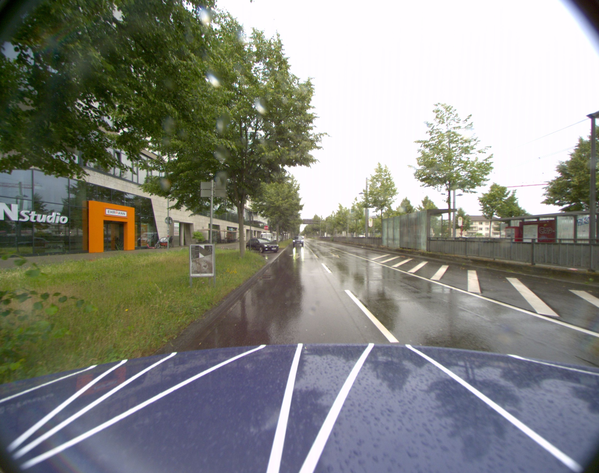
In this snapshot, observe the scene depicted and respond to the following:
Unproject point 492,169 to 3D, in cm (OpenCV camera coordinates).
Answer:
(963, -345, 1055)

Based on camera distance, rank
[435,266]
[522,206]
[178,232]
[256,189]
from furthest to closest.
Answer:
[522,206], [178,232], [256,189], [435,266]

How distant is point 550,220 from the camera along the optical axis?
55.6 feet

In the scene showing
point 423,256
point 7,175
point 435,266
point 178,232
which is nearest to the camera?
point 7,175

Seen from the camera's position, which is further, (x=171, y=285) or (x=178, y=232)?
(x=178, y=232)

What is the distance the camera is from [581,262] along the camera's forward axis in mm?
5999

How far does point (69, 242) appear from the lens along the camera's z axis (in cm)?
1475

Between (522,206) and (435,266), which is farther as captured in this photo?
(522,206)

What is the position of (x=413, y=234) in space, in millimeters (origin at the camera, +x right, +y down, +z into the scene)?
(8062, -324, 15012)

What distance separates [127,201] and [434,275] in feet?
131

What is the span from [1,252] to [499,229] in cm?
5730

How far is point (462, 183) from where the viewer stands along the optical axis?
36.1 feet

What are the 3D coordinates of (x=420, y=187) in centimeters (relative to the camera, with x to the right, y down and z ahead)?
(734, -316, 1287)

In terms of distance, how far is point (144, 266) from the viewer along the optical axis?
9.37 m

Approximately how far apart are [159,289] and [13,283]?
13.0 ft

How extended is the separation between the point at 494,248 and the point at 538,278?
6.41 ft

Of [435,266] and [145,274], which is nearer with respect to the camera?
[145,274]

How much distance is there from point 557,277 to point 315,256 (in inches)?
477

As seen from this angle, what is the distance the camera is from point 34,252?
18.0 meters

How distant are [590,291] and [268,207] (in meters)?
29.1

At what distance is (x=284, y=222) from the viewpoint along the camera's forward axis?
38.8 meters

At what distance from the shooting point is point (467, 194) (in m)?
11.5

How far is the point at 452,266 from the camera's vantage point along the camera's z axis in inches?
399
